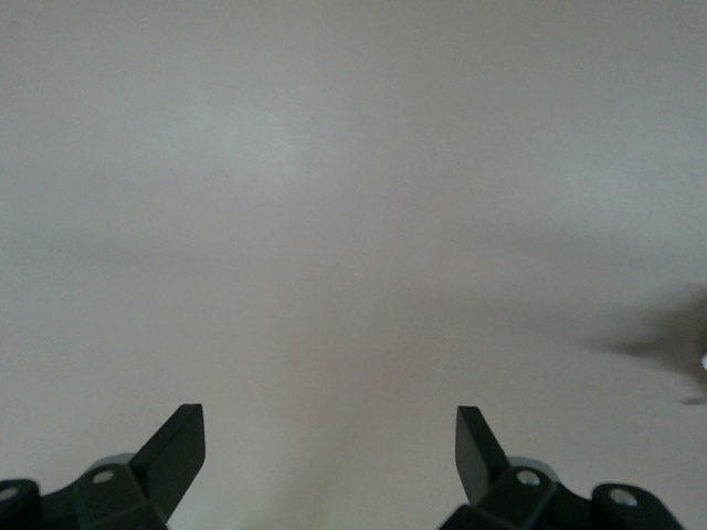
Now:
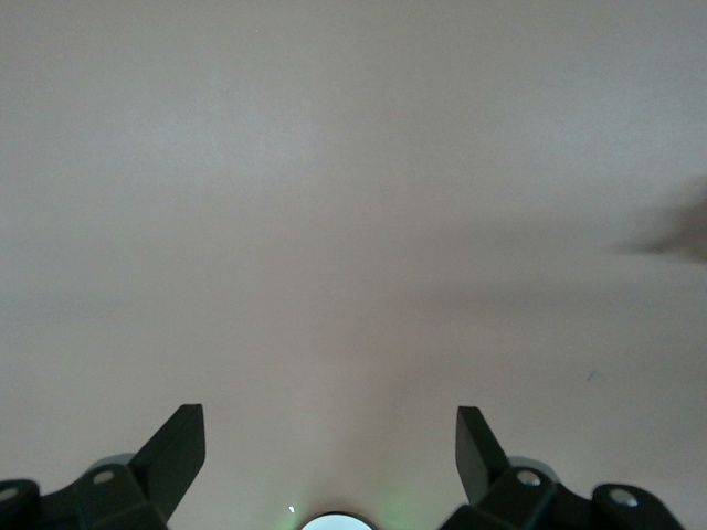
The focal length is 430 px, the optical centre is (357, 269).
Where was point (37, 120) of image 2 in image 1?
[25, 122]
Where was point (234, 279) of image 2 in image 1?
[194, 307]
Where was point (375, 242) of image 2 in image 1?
[337, 294]
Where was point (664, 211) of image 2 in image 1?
[645, 312]
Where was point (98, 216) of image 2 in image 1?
[72, 224]
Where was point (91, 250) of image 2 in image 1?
[60, 255]
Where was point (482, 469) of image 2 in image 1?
on the gripper
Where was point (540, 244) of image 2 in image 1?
[508, 324]
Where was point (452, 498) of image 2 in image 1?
out of view
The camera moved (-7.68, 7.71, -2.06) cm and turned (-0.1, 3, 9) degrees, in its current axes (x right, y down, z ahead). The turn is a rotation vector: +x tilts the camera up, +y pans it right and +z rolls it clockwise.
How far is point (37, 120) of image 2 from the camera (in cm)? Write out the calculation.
Match in image 1: (25, 122)
Lens distortion: small
With the camera's turn undone = (25, 122) rotated by (0.1, -3, -9) degrees = (-33, 173)
Disparity in x = -33 - 37 = -70 px
Pixels from centre = -33 - 357 = -390 px
Depth = (focal length · move right - pixels from centre · move ahead) / disparity = (430 · (-7.68) - (-390) · (-2.06)) / (-70) = (-3302.4 - 803.4) / (-70) = -4105.8 / (-70) = 58.7 cm
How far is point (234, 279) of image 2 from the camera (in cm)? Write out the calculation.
Match in image 1: (194, 307)
Lens distortion: small
With the camera's turn undone = (194, 307) rotated by (0.1, -3, -9) degrees = (176, 334)
Disparity in x = 176 - 234 = -58 px
Pixels from centre = 176 - 357 = -181 px
Depth = (focal length · move right - pixels from centre · move ahead) / disparity = (430 · (-7.68) - (-181) · (-2.06)) / (-58) = (-3302.4 - 372.86) / (-58) = -3675.26 / (-58) = 63.4 cm
